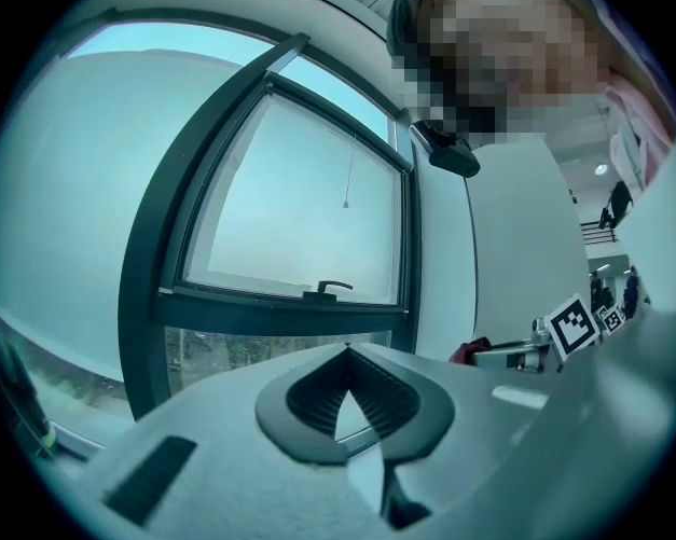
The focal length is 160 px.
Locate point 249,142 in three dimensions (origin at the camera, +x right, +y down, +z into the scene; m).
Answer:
(-0.260, -0.369, 0.367)

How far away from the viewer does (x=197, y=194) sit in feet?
0.99

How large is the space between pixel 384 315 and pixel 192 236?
0.64 m

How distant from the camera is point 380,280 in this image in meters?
0.69

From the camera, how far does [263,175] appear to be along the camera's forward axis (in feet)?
1.32

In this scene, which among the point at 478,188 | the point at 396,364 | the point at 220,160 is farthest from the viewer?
the point at 478,188

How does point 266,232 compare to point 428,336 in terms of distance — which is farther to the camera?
point 428,336

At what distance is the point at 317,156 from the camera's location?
51.4cm

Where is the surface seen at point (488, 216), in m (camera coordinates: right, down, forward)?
(0.582, -0.205, 0.472)

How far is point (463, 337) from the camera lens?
50.2 centimetres

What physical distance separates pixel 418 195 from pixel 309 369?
828 mm

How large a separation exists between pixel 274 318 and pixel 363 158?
2.489 ft

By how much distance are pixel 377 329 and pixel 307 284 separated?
310 millimetres

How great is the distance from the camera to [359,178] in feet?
2.12

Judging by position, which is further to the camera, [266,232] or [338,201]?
[338,201]

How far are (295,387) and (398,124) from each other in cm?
122.3

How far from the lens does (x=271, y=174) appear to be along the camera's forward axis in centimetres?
41.6

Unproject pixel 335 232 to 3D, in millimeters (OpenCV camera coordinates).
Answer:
(-8, -132, 560)

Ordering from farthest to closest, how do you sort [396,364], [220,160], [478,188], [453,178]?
1. [453,178]
2. [478,188]
3. [220,160]
4. [396,364]

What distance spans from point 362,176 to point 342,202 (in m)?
0.20

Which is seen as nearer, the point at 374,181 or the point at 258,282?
the point at 258,282

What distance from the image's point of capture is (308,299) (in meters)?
0.44

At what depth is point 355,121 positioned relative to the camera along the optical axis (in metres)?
0.52
